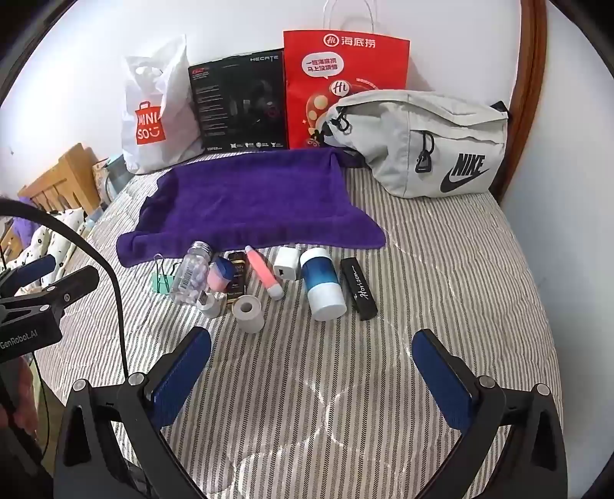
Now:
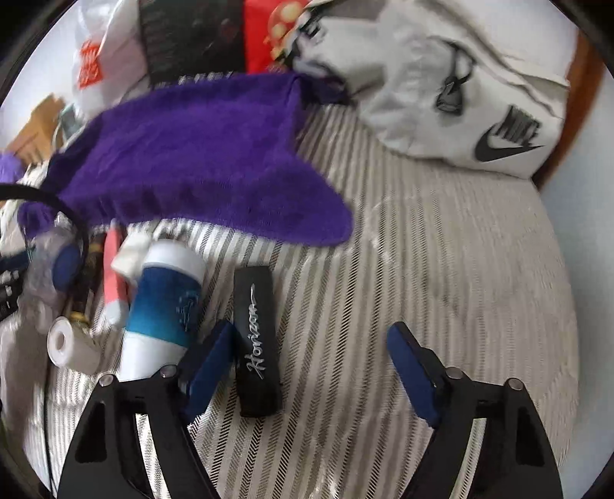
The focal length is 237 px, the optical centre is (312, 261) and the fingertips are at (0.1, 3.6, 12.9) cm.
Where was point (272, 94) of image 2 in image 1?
[316, 163]
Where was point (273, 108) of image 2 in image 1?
[320, 173]
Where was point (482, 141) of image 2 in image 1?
[444, 180]
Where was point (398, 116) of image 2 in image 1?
[396, 177]
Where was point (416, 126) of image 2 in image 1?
[407, 181]
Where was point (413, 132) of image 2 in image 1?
[405, 185]
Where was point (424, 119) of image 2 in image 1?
[411, 177]
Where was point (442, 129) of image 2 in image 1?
[421, 181]
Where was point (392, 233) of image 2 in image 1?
[403, 240]
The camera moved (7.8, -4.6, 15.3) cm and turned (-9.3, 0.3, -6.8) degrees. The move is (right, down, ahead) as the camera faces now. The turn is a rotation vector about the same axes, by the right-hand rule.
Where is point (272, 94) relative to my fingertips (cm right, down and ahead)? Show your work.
In image 1: (316, 163)
Lens distortion: too large to triangulate
Depth by eye ≈ 22.6 cm
Right of the camera ≈ -4.7 cm
Down from the camera ≈ -19.7 cm
Offset = (right, down, depth) − fingertips = (-4.7, -19.7, 22.6) − (0.1, 3.6, 12.9) = (-4.8, -23.3, 9.7) cm
Would closing now pinch that exact spot? no
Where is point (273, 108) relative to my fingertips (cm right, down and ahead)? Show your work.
In image 1: (320, 173)
Lens distortion: too large to triangulate
Depth by eye ≈ 22.1 cm
Right of the camera ≈ -4.3 cm
Down from the camera ≈ -17.0 cm
Offset = (right, down, depth) − fingertips = (-4.3, -17.0, 22.1) − (0.1, 3.6, 12.9) = (-4.4, -20.6, 9.2) cm
Would closing now pinch that exact spot? no
